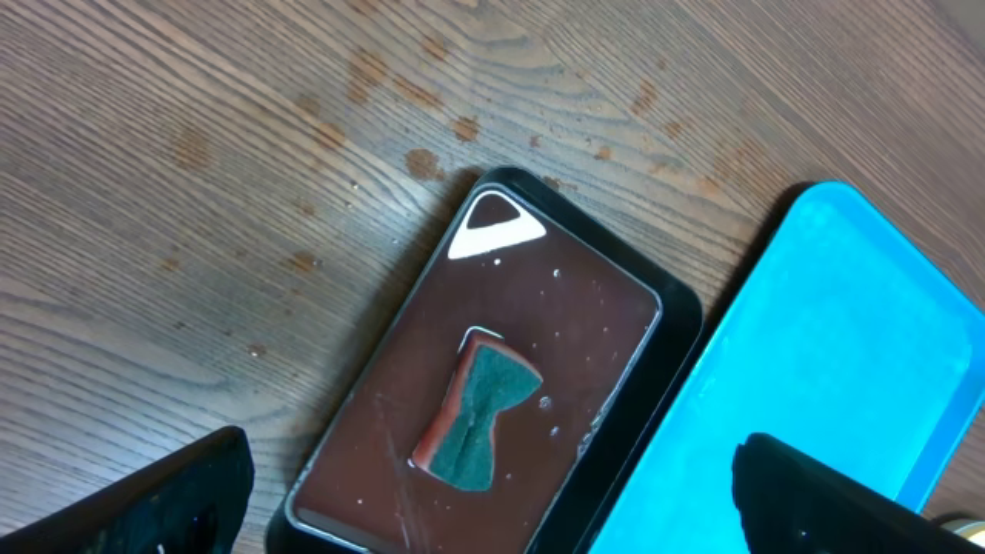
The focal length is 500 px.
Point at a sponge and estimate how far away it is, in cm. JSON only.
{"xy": [480, 414], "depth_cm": 32.3}
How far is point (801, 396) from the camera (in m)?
0.423
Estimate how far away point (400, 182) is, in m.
0.314
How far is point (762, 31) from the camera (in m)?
0.378
